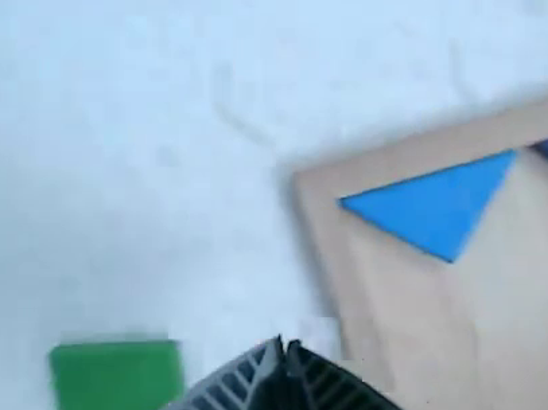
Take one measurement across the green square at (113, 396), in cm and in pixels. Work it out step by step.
Real size ≈ 3.7 cm
Opposite edges: (57, 407), (184, 384)
Size in the image = √((184 - 57)² + (407 - 384)²) = 129 px
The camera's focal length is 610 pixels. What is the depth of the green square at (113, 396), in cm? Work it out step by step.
Distance = focal length × real size / size in the image = 610 × 3.7 / 129 = 17.5 cm
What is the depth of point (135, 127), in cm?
16.1
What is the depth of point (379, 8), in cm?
15.4
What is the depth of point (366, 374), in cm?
17.7
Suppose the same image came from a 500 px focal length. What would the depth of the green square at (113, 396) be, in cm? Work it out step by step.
Distance = focal length × real size / size in the image = 500 × 3.7 / 129 = 14.3 cm
